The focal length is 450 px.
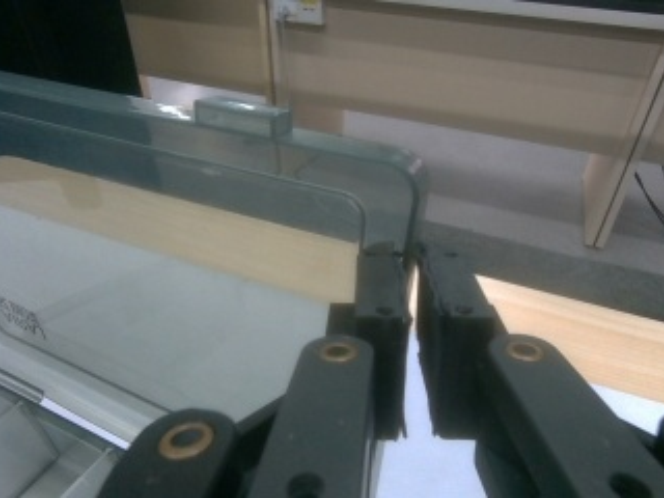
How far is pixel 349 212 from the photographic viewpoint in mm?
113

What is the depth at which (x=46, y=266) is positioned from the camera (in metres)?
0.210

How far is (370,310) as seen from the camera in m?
0.077

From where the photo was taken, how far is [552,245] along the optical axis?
1.503 meters

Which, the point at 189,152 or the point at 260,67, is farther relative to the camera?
the point at 260,67

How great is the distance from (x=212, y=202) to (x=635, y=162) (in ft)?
4.930

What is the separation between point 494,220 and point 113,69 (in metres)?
1.310

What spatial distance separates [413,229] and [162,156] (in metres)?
0.082

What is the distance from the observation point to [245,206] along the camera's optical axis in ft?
0.444

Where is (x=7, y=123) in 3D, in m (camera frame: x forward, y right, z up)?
(0.174, -0.119, 0.046)

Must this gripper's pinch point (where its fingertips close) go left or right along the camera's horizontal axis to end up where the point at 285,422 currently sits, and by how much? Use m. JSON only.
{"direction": "left", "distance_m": 0.023}

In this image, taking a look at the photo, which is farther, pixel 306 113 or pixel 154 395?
pixel 306 113

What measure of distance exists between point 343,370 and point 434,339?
2.1cm

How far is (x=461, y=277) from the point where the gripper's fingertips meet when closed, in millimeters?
28

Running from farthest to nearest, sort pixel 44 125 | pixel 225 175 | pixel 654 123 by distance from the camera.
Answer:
1. pixel 654 123
2. pixel 44 125
3. pixel 225 175

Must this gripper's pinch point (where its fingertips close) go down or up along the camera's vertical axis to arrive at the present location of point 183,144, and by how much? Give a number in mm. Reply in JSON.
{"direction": "up", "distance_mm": 36}

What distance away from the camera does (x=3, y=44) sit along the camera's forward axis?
1155mm

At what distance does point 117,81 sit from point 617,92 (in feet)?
4.661

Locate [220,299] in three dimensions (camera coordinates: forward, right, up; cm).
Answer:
(17.3, -4.1, -1.9)

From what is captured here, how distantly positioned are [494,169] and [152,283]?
6.535 feet

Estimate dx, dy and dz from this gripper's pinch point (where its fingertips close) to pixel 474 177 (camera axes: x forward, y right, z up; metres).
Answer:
(1.796, 0.598, 0.316)

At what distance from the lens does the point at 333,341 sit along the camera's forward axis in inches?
2.81

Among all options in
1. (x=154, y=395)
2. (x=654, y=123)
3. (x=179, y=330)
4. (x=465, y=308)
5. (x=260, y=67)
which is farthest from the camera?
(x=260, y=67)

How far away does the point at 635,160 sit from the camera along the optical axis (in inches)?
50.38

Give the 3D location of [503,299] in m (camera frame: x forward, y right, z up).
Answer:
(0.331, 0.129, -0.038)

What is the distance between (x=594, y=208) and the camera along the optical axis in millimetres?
1507

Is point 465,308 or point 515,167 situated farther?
point 515,167
